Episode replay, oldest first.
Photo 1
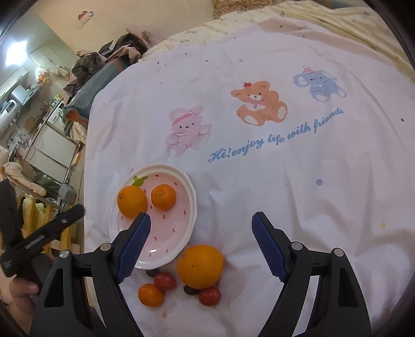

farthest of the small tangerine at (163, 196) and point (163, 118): point (163, 118)
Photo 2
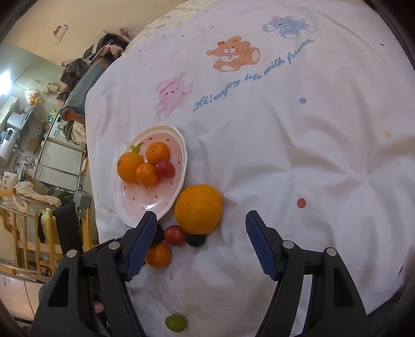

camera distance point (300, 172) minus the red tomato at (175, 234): -0.049 m
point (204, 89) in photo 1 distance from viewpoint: 0.379 m
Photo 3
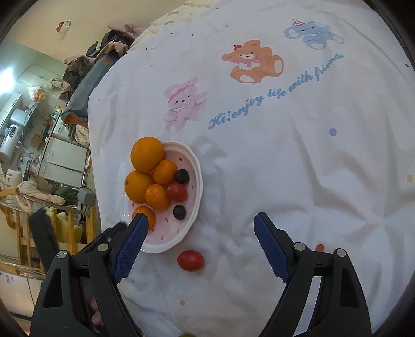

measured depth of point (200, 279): 0.189 m
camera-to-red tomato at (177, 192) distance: 0.235 m
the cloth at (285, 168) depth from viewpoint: 0.168 m
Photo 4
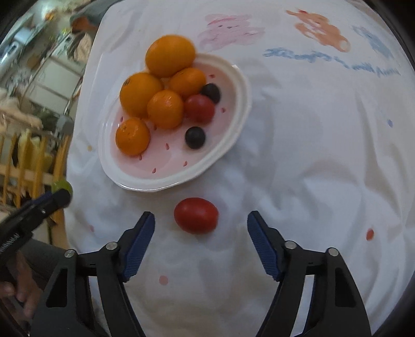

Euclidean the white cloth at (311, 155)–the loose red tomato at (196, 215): 0.112 m
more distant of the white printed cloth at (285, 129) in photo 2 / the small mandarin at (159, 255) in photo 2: the small mandarin
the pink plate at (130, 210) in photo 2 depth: 0.285 m
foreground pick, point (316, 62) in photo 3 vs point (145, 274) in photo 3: point (316, 62) in photo 3
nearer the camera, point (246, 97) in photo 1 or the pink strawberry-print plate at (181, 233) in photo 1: the pink strawberry-print plate at (181, 233) in photo 1
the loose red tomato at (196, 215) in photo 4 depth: 0.126 m
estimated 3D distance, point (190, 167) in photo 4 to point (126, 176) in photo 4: 0.076 m
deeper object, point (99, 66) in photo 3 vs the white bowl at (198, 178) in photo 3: point (99, 66) in photo 3
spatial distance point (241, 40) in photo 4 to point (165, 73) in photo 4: 0.126 m
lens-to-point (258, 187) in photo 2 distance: 0.178 m
